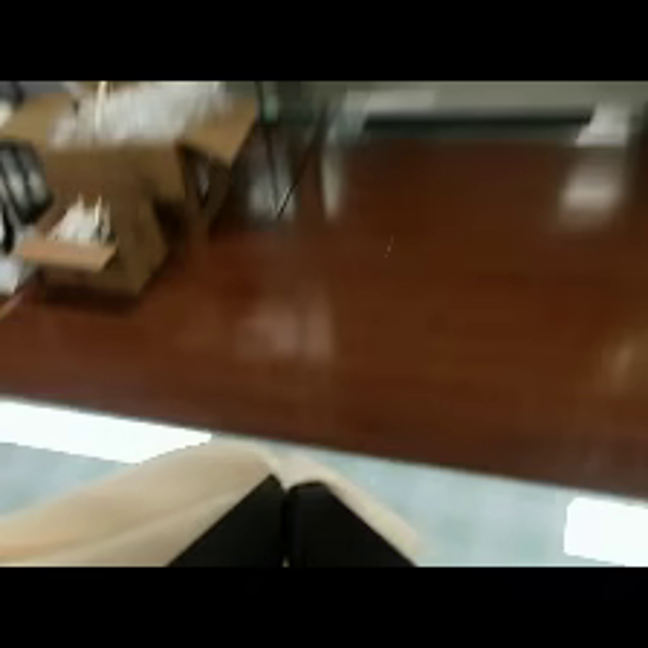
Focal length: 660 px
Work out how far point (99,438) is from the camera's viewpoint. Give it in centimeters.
88 cm.
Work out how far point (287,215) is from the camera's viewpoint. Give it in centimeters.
123 cm.
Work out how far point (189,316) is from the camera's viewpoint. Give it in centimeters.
108 cm.
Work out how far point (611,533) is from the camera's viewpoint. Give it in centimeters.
69 cm.
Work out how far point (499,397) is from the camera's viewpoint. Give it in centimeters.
86 cm.
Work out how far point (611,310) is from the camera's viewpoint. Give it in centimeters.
94 cm.
